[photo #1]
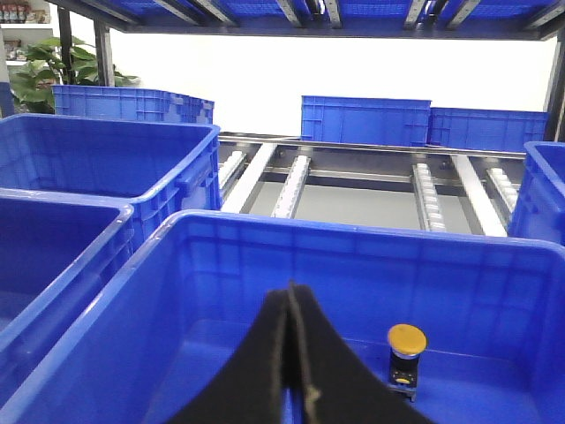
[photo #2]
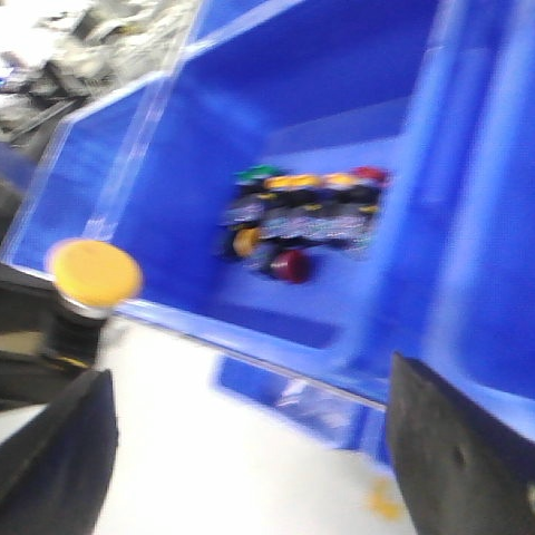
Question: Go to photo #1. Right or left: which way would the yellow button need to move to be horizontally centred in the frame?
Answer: left

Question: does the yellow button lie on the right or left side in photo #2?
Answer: left

